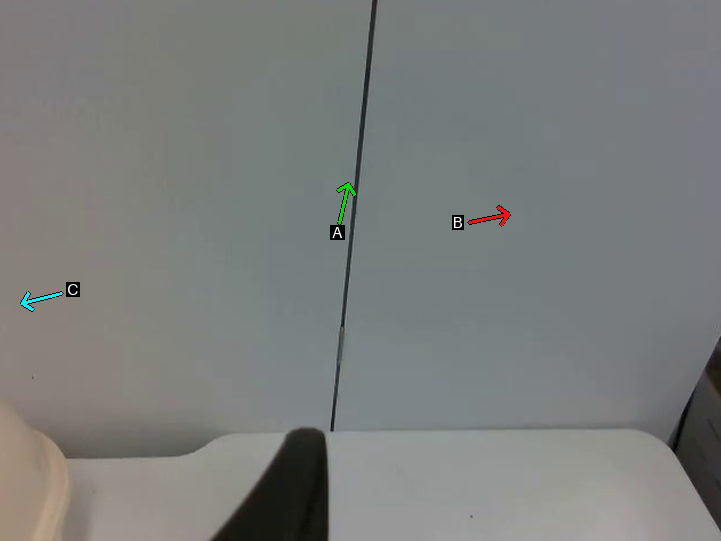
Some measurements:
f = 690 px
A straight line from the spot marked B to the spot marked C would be 42.0 cm long.
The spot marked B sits 59.2 cm from the camera.
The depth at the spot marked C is 59.7 cm.
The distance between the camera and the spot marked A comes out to 55.9 cm.
